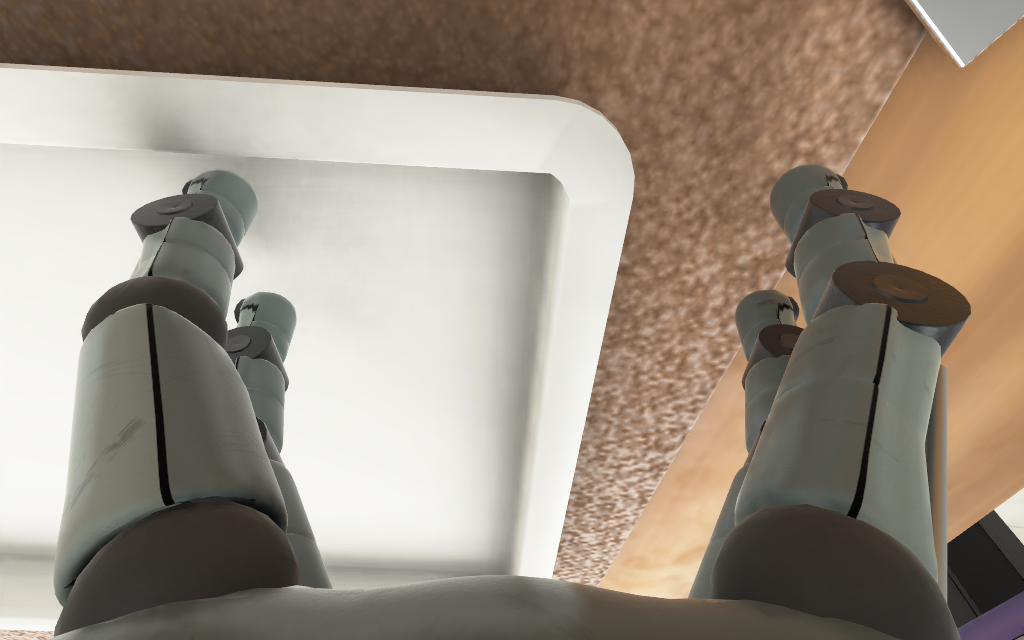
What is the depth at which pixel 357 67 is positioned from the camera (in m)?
0.131

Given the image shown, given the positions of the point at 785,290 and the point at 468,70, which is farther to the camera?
the point at 785,290

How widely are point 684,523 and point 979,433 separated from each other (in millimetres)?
144

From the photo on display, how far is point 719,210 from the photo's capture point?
0.155 meters

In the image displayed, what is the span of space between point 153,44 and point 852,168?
0.204 meters

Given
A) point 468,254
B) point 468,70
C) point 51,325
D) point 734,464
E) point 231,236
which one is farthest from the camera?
point 734,464

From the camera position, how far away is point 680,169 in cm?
14.7

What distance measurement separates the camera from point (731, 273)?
0.169 m

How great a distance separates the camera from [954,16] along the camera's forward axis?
0.116 metres

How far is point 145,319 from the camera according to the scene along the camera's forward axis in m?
0.068

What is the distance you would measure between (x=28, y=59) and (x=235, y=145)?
0.080m

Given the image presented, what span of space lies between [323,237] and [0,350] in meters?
0.145

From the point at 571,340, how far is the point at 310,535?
0.080m

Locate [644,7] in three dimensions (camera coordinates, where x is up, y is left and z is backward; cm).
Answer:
(7.8, -3.3, -12.2)

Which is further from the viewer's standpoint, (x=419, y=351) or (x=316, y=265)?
(x=419, y=351)

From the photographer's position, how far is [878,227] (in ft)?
0.305

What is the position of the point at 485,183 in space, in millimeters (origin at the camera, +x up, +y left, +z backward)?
(40, 8, -144)

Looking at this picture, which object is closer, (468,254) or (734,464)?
(468,254)

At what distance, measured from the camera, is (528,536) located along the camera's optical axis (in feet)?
0.667

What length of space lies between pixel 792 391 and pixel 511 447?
0.168 meters

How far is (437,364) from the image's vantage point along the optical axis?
0.618 feet

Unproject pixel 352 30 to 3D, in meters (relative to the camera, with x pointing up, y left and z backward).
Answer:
(0.075, 0.041, -0.126)

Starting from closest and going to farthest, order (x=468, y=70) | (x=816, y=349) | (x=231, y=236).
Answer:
(x=816, y=349), (x=231, y=236), (x=468, y=70)
